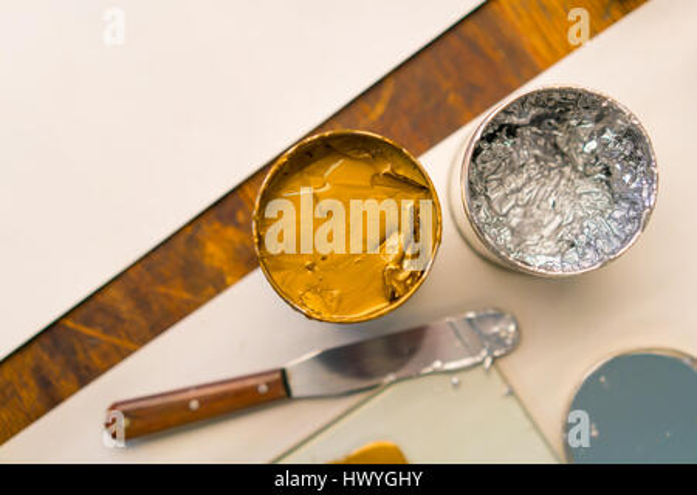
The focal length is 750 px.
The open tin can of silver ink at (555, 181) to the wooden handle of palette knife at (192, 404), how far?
Roughly 9.2 inches

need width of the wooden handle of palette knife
Roughly 0.7 inches

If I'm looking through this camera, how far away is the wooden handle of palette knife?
Roughly 16.4 inches

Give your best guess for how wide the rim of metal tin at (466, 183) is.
Roughly 3.9 inches

